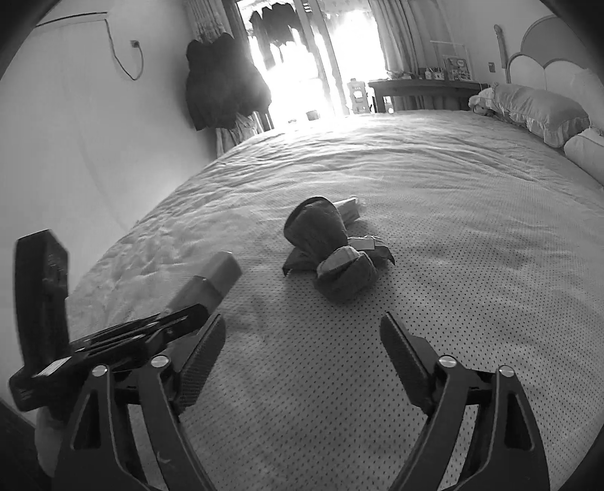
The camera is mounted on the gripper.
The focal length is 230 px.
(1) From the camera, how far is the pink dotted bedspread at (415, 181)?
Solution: About 34.8 cm.
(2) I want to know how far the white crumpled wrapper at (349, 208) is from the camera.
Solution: Approximately 27.2 cm.
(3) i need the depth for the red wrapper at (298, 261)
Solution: 23.1 cm.
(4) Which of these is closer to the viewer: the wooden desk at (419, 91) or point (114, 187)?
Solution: The nearer one is point (114, 187).
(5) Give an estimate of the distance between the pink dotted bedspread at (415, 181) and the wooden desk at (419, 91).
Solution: Roughly 177.6 cm in a straight line.
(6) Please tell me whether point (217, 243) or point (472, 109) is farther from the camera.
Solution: Point (472, 109), it's more distant.
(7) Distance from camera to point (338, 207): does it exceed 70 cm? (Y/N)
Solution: N
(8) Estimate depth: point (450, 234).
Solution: Around 22.7 cm.
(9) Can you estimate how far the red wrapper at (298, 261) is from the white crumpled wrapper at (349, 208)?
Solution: It's about 9.6 cm.
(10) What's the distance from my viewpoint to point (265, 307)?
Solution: It's 21.5 cm away.
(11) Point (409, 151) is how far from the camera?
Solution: Looks like 47.7 cm.
